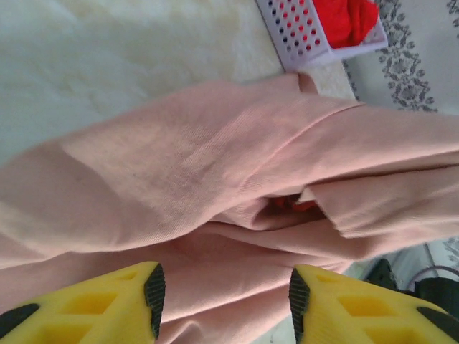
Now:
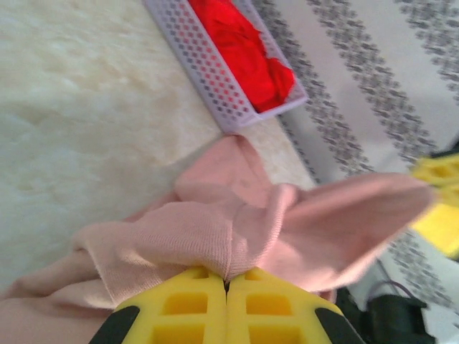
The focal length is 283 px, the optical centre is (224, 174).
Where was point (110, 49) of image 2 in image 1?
out of view
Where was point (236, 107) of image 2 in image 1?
[305, 39]
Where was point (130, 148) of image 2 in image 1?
[181, 67]
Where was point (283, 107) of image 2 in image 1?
[357, 50]
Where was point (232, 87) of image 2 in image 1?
[306, 12]
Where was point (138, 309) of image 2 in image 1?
on the gripper
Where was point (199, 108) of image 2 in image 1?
[261, 36]
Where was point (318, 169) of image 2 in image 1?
hidden
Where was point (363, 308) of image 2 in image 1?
[403, 287]
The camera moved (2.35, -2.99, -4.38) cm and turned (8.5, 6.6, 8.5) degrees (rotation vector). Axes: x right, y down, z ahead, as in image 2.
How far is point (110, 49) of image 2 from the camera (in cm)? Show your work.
In image 1: out of view, so can't triangulate
Estimated depth ≈ 42.3 cm
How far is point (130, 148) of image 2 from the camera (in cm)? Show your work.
In image 1: (181, 67)
Lens distortion: small
Without the rotation = (181, 67) rotated by (-8.5, -6.6, -8.5) degrees = (137, 120)
Parallax in y = 120 − 148 = -28 px
Pixels from centre = 120 − 174 = -54 px
Depth = (focal length × move down − pixels from centre × move ahead) / parallax = (283 × (-2.99) − (-54) × (-4.38)) / (-28) = (-846.17 − 236.52) / (-28) = -1082.69 / (-28) = 38.7 cm
